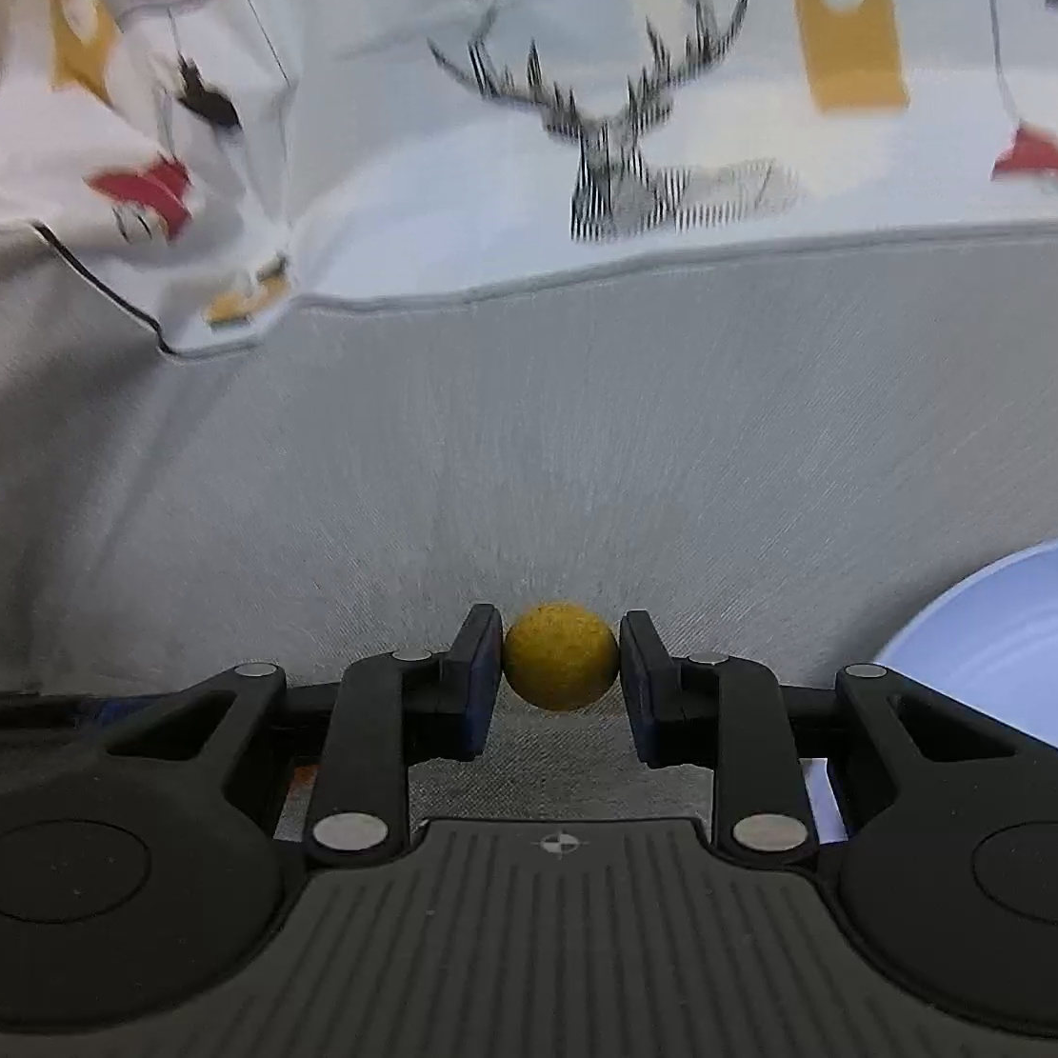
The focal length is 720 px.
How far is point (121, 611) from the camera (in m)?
0.265
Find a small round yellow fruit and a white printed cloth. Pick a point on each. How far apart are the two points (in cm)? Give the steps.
Small round yellow fruit: at (560, 656), depth ≈ 12.8 cm
White printed cloth: at (665, 135), depth ≈ 37.9 cm
Difference in the image plane ≈ 22.9 cm
Depth difference = 37.9 − 12.8 = 25.1 cm
Total distance = √(difference in the image plane² + depth difference²) = √(22.9² + 25.1²) = 34.0 cm
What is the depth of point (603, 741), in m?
0.197
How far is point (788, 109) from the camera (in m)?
0.365
